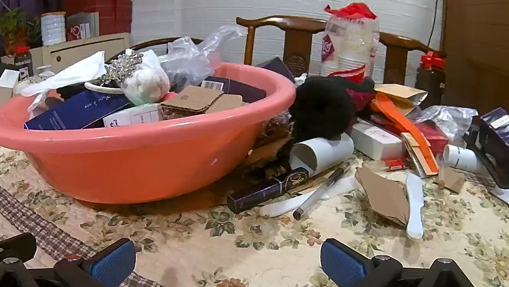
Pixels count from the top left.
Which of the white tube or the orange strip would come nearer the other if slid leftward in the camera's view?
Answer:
the orange strip
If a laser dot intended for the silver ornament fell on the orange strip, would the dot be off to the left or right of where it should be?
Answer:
right
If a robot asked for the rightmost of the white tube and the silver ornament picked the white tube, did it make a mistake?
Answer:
no
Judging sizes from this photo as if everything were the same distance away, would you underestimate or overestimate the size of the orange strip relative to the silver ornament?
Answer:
underestimate
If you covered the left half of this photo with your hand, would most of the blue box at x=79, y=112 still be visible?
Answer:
no
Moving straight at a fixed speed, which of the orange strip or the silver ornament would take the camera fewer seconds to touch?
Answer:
the silver ornament
